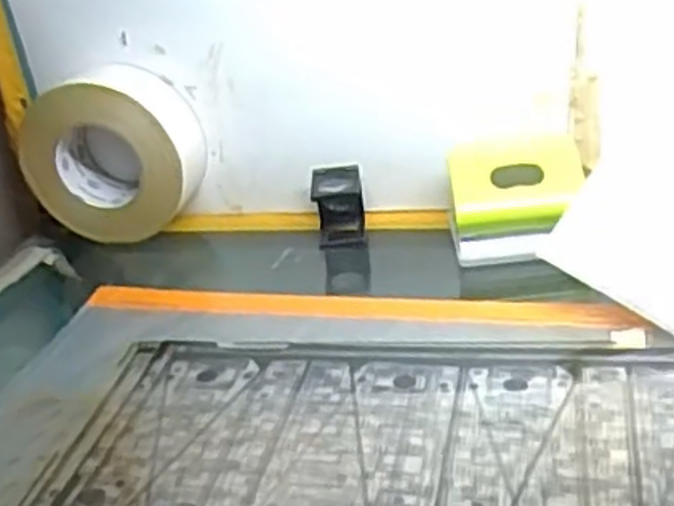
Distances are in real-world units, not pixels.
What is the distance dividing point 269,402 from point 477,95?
324 mm

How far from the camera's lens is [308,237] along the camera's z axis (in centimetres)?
79.0

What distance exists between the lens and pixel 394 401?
1.733 ft

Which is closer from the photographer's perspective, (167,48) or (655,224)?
(655,224)

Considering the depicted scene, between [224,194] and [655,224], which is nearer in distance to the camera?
[655,224]

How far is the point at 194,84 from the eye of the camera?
2.469 feet

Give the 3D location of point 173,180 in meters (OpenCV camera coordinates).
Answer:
(-0.135, -0.060, 0.738)

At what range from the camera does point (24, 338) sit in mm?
794

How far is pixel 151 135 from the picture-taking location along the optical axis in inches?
28.47

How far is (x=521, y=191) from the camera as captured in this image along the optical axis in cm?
66.9

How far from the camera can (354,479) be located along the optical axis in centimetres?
47.1

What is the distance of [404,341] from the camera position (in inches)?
23.07

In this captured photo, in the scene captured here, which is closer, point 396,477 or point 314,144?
point 396,477

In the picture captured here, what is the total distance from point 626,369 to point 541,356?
0.052m

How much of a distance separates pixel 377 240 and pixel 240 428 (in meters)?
0.296

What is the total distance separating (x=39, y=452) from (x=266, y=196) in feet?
1.052

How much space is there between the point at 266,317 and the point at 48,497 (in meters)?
0.200

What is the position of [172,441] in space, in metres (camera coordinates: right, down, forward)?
(-0.097, 0.110, 0.524)

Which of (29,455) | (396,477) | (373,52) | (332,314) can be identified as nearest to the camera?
(396,477)

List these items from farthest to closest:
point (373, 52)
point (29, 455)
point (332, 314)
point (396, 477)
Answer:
point (373, 52) → point (332, 314) → point (29, 455) → point (396, 477)

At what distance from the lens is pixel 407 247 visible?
771mm

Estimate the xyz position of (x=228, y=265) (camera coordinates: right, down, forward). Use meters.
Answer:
(-0.100, 0.011, 0.825)

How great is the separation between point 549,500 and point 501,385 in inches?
3.95
